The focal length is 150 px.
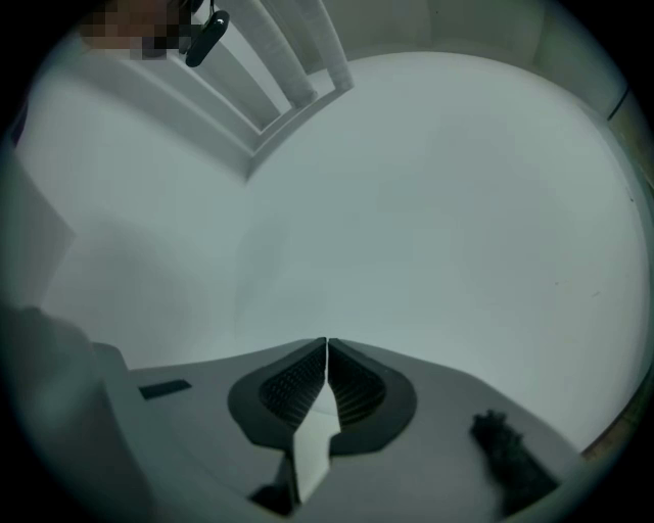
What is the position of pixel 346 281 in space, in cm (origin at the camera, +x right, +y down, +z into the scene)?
(4.6, 5.2, 36.8)

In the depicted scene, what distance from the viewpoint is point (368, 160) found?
401 mm

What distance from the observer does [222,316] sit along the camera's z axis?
473 millimetres

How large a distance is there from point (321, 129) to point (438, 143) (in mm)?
430

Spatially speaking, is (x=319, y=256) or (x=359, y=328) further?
(x=319, y=256)

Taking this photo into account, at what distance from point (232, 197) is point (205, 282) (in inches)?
13.84

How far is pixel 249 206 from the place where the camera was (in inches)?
22.23

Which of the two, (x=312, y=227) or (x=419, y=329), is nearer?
(x=419, y=329)

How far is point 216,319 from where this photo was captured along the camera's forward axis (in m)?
0.448

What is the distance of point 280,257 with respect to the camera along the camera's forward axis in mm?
459

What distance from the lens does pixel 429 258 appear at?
302 millimetres

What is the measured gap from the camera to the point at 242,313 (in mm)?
490

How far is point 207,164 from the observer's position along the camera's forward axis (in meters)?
0.439

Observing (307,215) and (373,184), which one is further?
(307,215)

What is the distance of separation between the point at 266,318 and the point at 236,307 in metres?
0.156

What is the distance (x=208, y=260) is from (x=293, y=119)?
29.54 inches

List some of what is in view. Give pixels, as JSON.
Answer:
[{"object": "slatted white fixture", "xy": [275, 73]}]

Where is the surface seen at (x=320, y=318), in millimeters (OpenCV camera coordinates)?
(-19, 149, 380)
